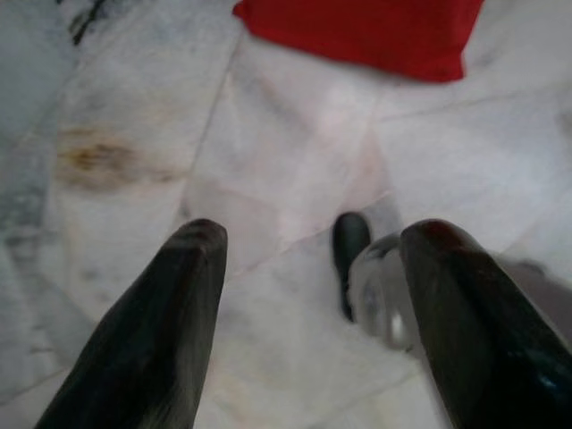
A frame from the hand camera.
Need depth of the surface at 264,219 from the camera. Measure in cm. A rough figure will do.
64 cm
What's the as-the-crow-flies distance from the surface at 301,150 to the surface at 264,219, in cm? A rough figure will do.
14 cm
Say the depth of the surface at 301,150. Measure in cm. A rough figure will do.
63 cm
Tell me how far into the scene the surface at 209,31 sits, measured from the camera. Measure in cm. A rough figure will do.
62 cm
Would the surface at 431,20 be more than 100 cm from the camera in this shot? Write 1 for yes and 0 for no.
0
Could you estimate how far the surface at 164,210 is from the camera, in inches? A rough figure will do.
26 in
